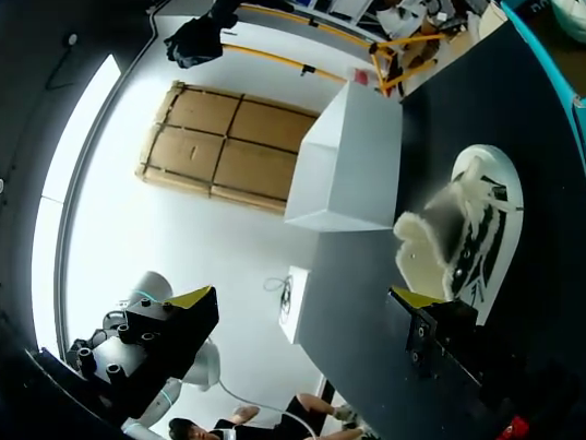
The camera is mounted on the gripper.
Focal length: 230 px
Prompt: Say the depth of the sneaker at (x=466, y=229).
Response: About 16.3 centimeters.

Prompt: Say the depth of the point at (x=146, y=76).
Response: About 148.7 centimeters.

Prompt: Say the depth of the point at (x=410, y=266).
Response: About 22.6 centimeters.

